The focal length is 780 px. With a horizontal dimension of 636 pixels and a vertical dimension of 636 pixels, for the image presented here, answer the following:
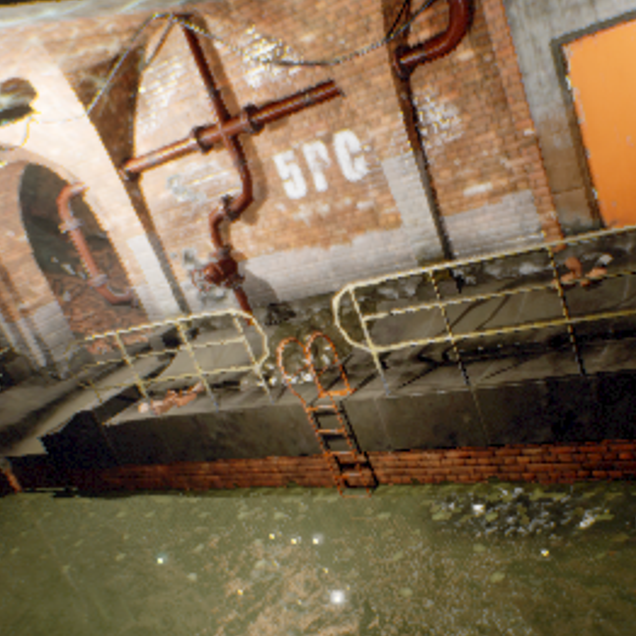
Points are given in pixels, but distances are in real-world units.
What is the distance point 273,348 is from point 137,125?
3931 millimetres

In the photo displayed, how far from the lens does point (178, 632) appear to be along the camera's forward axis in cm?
1337

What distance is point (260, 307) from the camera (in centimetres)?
1224

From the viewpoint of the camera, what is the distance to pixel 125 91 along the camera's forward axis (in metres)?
11.9

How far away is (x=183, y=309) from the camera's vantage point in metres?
13.1

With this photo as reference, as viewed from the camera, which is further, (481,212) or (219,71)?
(219,71)

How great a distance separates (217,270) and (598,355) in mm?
6194

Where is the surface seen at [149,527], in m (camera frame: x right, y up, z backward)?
(-2.65, -3.41, -12.44)

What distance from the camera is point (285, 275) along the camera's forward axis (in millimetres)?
11784

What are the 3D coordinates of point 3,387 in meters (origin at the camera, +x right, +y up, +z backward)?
(-6.27, -1.50, -16.33)

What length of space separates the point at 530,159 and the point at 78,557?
10880mm

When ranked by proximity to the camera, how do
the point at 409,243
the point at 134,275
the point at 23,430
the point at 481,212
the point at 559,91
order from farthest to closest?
the point at 23,430, the point at 134,275, the point at 409,243, the point at 481,212, the point at 559,91

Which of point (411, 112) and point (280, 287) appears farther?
point (280, 287)

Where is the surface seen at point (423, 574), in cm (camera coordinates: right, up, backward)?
(136, -326, -946)

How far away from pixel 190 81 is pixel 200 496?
5767 millimetres

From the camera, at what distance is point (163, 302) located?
13212mm

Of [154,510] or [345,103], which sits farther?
[154,510]

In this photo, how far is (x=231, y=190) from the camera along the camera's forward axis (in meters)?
11.7

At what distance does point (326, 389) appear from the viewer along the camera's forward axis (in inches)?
377

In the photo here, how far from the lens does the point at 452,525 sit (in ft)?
29.1

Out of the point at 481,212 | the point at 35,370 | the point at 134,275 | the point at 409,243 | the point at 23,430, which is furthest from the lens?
the point at 35,370

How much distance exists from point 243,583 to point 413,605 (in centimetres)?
321

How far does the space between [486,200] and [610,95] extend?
1881 mm
